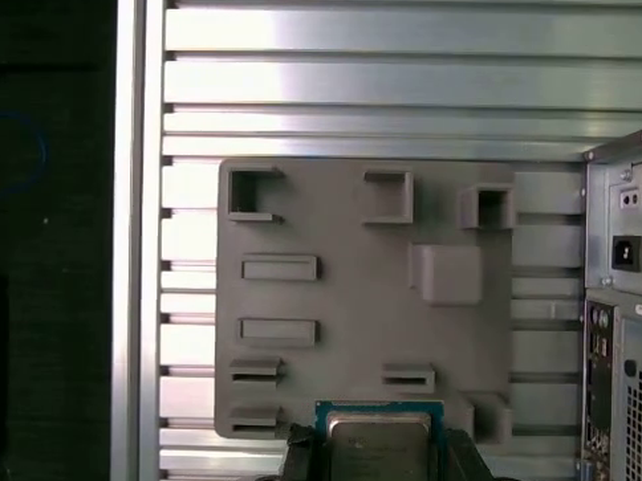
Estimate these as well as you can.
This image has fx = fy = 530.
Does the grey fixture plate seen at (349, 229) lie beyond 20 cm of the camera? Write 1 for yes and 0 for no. 1
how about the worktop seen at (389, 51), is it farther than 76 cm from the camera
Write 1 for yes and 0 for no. 0
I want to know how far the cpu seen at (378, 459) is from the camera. approximately 14.8 cm
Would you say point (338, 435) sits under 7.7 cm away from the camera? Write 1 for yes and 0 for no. 0
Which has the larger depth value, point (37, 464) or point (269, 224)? point (37, 464)
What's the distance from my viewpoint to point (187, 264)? approximately 40.6 cm
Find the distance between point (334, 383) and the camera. approximately 38.8 cm
